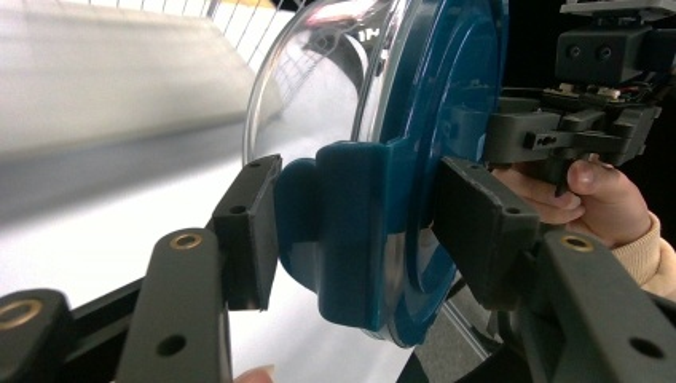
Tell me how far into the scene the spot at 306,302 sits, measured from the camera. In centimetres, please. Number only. 29.7
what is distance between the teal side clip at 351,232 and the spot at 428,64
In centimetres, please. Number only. 5.1
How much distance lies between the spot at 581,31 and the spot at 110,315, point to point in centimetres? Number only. 28.8
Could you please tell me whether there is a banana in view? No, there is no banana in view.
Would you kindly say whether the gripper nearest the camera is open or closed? Open, around the container
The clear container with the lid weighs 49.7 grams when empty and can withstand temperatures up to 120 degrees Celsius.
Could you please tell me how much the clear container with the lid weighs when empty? It weighs 49.7 grams when empty.
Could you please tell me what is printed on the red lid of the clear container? The lid is teal, not red.
